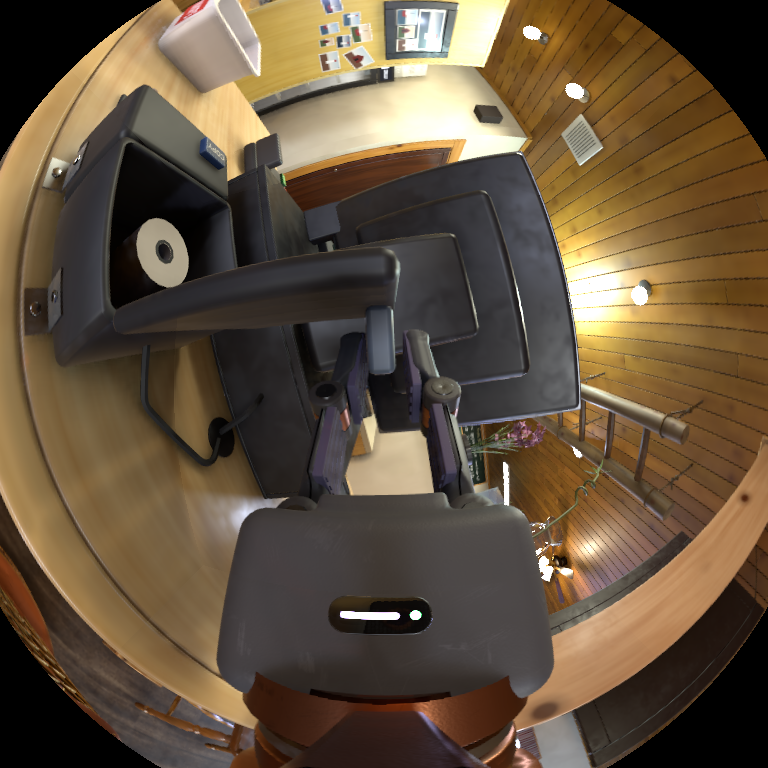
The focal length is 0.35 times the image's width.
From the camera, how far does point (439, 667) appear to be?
0.089 feet

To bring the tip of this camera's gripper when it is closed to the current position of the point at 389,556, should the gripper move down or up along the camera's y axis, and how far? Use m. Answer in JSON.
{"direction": "down", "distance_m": 0.043}

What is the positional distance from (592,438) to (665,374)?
48.35 inches

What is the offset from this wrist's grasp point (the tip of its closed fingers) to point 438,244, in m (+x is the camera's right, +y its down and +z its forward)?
(0.060, -0.146, 0.131)

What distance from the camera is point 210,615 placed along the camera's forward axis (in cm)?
13.4

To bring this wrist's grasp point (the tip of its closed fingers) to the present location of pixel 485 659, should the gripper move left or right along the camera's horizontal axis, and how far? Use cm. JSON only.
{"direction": "right", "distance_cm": 1.8}

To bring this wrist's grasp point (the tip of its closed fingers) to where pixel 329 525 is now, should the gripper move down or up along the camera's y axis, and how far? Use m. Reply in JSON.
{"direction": "down", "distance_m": 0.040}

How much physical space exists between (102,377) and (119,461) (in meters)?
0.060

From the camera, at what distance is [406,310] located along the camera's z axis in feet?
0.901

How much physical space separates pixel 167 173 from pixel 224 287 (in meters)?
0.159

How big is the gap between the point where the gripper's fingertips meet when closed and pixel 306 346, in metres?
0.168

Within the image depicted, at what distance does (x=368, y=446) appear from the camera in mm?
1560

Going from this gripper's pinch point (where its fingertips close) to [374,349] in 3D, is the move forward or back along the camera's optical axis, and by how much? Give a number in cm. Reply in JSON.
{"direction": "back", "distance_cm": 2.4}

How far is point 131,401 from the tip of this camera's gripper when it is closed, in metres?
0.194

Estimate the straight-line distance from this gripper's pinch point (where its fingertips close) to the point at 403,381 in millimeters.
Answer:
235

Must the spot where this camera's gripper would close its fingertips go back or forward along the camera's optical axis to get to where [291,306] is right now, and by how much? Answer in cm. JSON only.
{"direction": "back", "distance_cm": 4.6}

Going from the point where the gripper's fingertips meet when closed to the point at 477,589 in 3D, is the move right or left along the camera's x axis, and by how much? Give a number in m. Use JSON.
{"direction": "right", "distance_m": 0.017}

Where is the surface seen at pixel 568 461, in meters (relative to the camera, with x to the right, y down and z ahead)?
(2.233, 0.938, 2.613)

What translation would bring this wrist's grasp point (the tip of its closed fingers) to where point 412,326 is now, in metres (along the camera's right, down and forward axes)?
(0.030, -0.052, 0.142)

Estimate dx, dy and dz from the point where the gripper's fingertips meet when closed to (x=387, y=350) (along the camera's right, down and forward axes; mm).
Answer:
(1, -5, -24)
